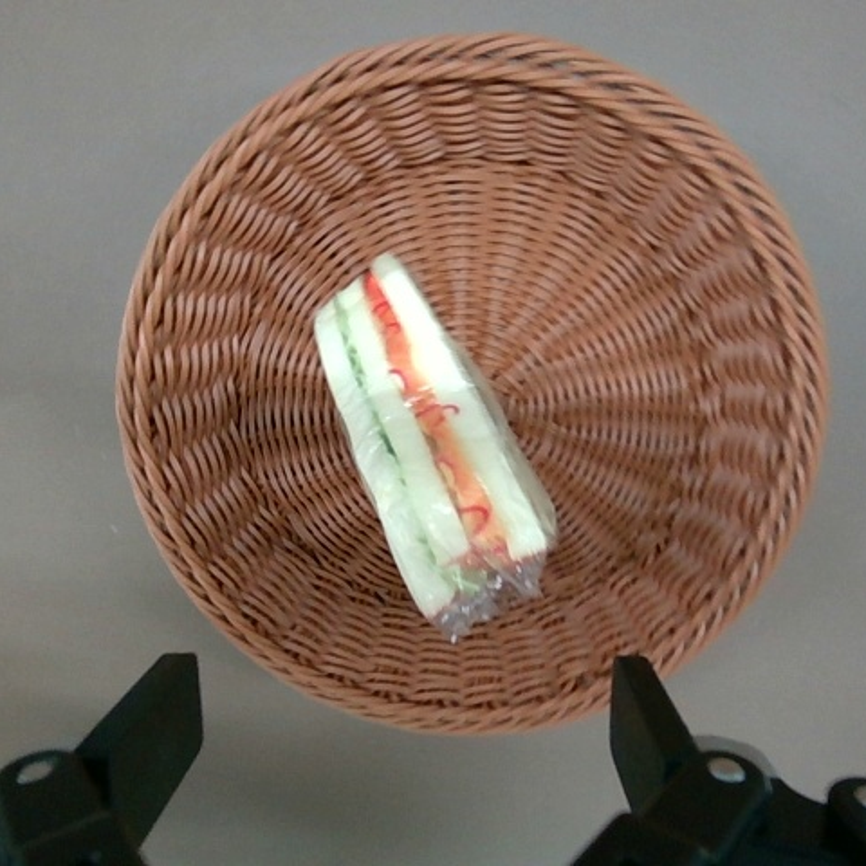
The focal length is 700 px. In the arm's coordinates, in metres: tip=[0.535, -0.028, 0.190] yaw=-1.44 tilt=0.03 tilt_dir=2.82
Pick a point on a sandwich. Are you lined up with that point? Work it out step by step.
Sandwich: at (430, 442)
Going straight down, the gripper lands at: (427, 564)
Gap right in the image: about 0.001 m
Gap up in the image: about 0.036 m
Image right, in the arm's axes = (cos(yaw), sin(yaw)) = (cos(-1.44), sin(-1.44)) = (0.130, -0.991)
Image up, in the arm's axes = (-sin(yaw), cos(yaw)) = (0.991, 0.130)
Move = gap right * image right + gap up * image up = 0.001 * (0.130, -0.991) + 0.036 * (0.991, 0.130) = (0.036, 0.004) m
Target = tip + move = (0.535, -0.028) + (0.036, 0.004) = (0.571, -0.024) m
Length of the move = sqrt(0.036^2 + 0.004^2) = 0.036 m
Lined up (within 0.02 m)? 0.036 >= 0.02, so no
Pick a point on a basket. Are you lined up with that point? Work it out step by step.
Basket: at (677, 325)
Going straight down, the gripper lands at: (427, 564)
Gap right in the image: about 0.110 m
Gap up in the image: about 0.073 m
Image right, in the arm's axes = (cos(yaw), sin(yaw)) = (cos(-1.44), sin(-1.44)) = (0.130, -0.991)
Image up, in the arm's axes = (-sin(yaw), cos(yaw)) = (0.991, 0.130)
Move = gap right * image right + gap up * image up = 0.110 * (0.130, -0.991) + 0.073 * (0.991, 0.130) = (0.087, -0.100) m
Target = tip + move = (0.535, -0.028) + (0.087, -0.100) = (0.622, -0.128) m
Length of the move = sqrt(0.087^2 + (-0.100)^2) = 0.133 m
Lined up (within 0.02 m)? 0.133 >= 0.02, so no
